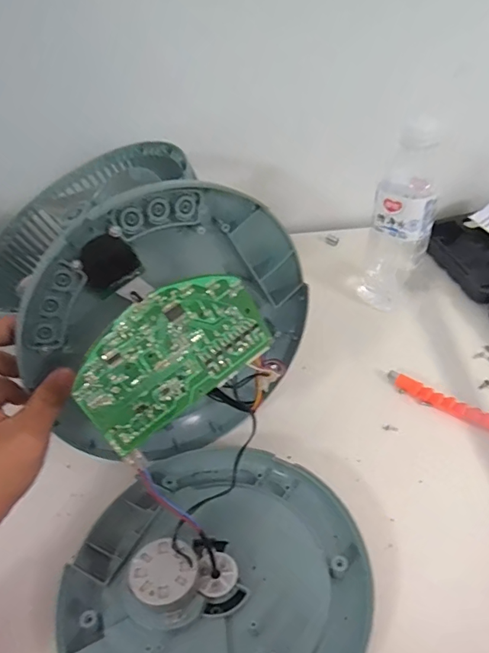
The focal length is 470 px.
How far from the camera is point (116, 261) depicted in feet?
1.14

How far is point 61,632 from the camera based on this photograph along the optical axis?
1.078 feet

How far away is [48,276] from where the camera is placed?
32.7cm

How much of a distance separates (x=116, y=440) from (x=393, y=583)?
0.25 metres

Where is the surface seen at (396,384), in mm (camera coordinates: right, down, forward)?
(167, 66, 500)

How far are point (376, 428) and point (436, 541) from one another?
12.7 cm

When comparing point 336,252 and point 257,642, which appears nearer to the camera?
point 257,642

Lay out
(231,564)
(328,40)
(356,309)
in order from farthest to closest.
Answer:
(328,40)
(356,309)
(231,564)

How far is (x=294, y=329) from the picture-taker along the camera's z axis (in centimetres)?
46.6

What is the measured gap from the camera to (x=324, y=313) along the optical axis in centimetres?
60.9

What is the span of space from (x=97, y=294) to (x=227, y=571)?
0.760ft

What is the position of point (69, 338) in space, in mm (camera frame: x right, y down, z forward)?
(-130, 12, 361)

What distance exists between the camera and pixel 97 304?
1.188 feet

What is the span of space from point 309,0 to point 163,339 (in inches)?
20.70

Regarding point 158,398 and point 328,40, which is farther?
point 328,40

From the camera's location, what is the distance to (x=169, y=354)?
1.096 feet

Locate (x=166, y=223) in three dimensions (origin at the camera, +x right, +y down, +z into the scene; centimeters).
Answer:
(-5.5, -7.0, 35.7)

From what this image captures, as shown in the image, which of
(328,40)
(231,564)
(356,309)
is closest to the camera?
(231,564)

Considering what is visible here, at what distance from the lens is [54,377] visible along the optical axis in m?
0.35

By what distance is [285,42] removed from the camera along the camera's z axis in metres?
0.66

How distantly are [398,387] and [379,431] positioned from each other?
0.06 m

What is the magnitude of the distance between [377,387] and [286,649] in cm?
28.2

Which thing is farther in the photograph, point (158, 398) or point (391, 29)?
point (391, 29)
